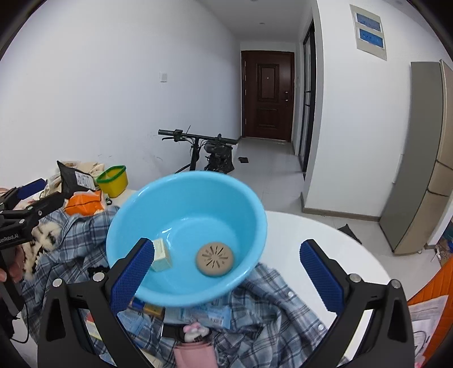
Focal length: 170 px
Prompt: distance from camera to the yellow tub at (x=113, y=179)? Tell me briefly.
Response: Looks like 57.2 cm.

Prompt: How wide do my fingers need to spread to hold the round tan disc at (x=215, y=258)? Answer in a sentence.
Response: I'd put it at 8.0 cm.

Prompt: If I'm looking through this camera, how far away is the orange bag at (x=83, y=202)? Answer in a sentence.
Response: The camera is 43.3 cm from the orange bag at (x=83, y=202).

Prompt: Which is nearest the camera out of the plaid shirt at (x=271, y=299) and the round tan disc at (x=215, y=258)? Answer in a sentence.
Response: The plaid shirt is closest.

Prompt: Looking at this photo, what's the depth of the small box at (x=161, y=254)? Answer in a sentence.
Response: That's 31.7 cm.

